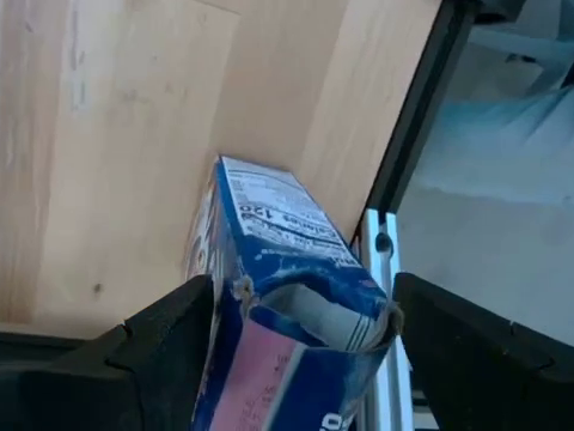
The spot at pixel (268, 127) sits 18.9 centimetres from the camera.
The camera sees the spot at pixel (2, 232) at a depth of 18.0 centimetres.
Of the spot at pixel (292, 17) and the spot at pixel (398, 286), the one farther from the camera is the spot at pixel (292, 17).
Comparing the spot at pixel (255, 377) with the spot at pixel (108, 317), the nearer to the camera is the spot at pixel (255, 377).
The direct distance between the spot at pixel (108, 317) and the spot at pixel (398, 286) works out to 17.2 centimetres.
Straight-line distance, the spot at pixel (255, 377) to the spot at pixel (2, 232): 16.6 centimetres.
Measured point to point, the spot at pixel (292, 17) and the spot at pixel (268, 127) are 4.9 centimetres apart.
